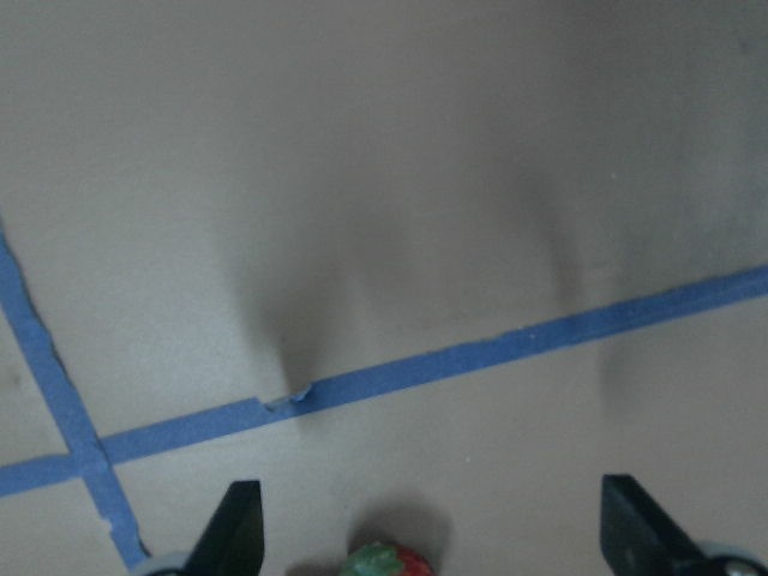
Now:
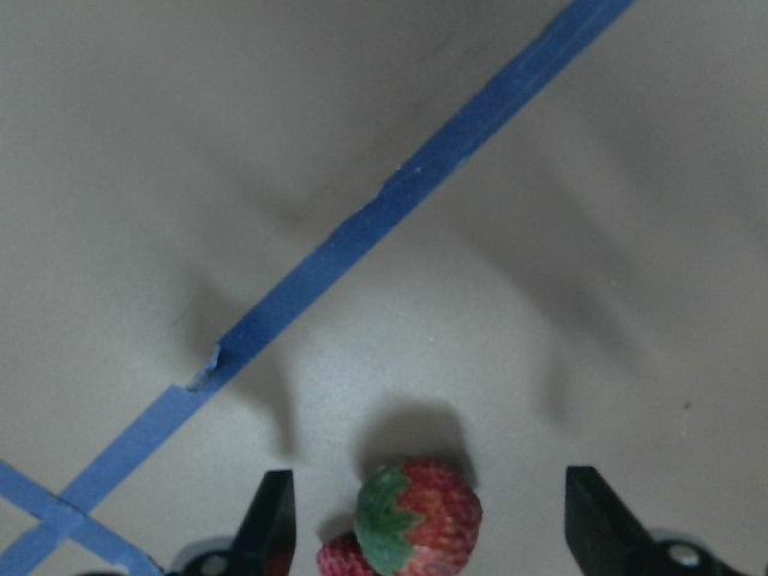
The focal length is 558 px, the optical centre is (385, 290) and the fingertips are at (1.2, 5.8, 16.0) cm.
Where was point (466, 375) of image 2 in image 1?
[476, 500]
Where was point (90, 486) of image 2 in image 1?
[131, 444]
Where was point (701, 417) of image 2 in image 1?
out of view
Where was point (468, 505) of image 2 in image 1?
out of view
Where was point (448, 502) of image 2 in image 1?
out of view
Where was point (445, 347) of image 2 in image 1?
[473, 471]
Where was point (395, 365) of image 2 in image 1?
[429, 466]
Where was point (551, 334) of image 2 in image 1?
[553, 498]
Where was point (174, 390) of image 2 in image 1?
[253, 402]
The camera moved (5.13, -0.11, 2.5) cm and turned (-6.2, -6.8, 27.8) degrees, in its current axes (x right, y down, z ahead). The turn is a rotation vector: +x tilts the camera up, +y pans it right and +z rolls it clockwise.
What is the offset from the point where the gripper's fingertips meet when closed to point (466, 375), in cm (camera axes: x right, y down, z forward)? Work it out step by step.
Same point in image 1: (476, 500)
Lens distortion: small
Without the rotation = (476, 500) rotated by (6.2, 6.8, -27.8) degrees = (614, 360)
Shift in x = 614 - 466 = 148 px
Pixels from centre = 614 - 385 = 229 px
Depth = (focal length * move right - pixels from centre * move ahead) / shift = (558 * 5.13 - 229 * 2.5) / 148 = (2862.54 - 572.5) / 148 = 2290.04 / 148 = 15.5 cm
Right of the camera = (x - centre x) * depth / focal length = (466 - 385) * 15.5 / 558 = 2.2 cm
Down from the camera = (y - centre y) * depth / focal length = (375 - 290) * 15.5 / 558 = 2.4 cm
From the fingertips = (right, down, depth) - fingertips = (2.2, 2.4, 15.5) - (1.2, 5.8, 16.0) = (1.0, -3.4, -0.5) cm
If I closed now, would that point be between the fingertips? no
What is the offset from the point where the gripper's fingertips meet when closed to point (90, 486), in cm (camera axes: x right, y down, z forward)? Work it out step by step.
Same point in image 1: (131, 444)
Lens distortion: small
Without the rotation = (131, 444) rotated by (6.2, 6.8, -27.8) degrees = (290, 456)
Shift in x = 290 - 90 = 200 px
Pixels from centre = 290 - 385 = -95 px
Depth = (focal length * move right - pixels from centre * move ahead) / shift = (558 * 5.13 - (-95) * 2.5) / 200 = (2862.54 - (-237.5)) / 200 = 3100.04 / 200 = 15.5 cm
Right of the camera = (x - centre x) * depth / focal length = (90 - 385) * 15.5 / 558 = -8.2 cm
Down from the camera = (y - centre y) * depth / focal length = (486 - 290) * 15.5 / 558 = 5.4 cm
From the fingertips = (right, down, depth) - fingertips = (-8.2, 5.4, 15.5) - (1.2, 5.8, 16.0) = (-9.4, -0.4, -0.5) cm
If I closed now, would that point be between the fingertips? no
